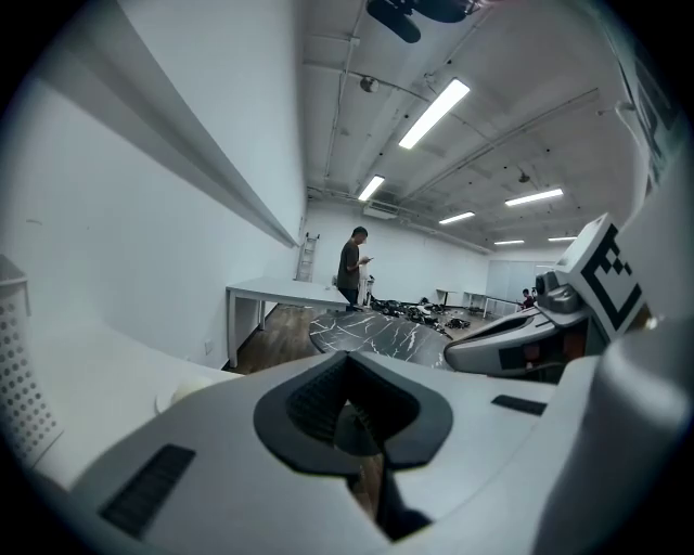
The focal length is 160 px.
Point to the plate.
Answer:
(167, 398)

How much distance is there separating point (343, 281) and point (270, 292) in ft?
2.92

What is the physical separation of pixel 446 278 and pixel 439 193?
10.223ft

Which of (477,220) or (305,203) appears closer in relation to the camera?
(305,203)

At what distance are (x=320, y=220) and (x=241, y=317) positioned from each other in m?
4.09

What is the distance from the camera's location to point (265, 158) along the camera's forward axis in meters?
1.08

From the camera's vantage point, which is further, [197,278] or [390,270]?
[390,270]

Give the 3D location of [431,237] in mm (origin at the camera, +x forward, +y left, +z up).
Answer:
(5481, -3083, 1305)

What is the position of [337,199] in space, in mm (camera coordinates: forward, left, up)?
(4861, 265, 2319)

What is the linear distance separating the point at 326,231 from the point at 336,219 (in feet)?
1.63

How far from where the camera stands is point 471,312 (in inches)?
204.04

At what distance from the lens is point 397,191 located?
14.047ft

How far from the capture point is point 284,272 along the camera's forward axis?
137.77 inches

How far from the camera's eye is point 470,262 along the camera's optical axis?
5.74 m

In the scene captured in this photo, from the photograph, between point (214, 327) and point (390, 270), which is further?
point (390, 270)

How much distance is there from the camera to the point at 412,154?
105.84 inches

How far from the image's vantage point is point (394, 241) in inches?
208.26

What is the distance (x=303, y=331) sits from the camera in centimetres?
228.5
